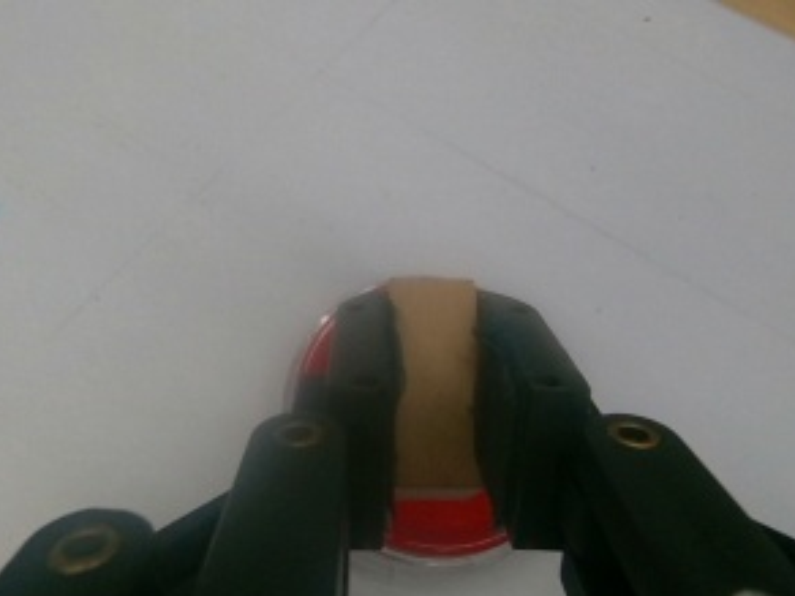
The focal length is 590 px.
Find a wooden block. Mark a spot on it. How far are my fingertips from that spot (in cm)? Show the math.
Where the fingertips would meet: pixel (429, 360), depth ≈ 11.2 cm
Wooden block: pixel (445, 360), depth ≈ 9.6 cm
Ahead = object depth - fingertip depth = 9.6 - 11.2 = -1.6 cm
Right of the fingertips ≈ 0.1 cm
Down from the fingertips ≈ -0.1 cm
Total distance = √(ahead² + right² + down²) = √((-1.6)² + 0.1² + (-0.1)²) = 1.6 cm
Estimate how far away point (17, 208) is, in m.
0.184
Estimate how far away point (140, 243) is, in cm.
18.4
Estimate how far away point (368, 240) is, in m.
0.194
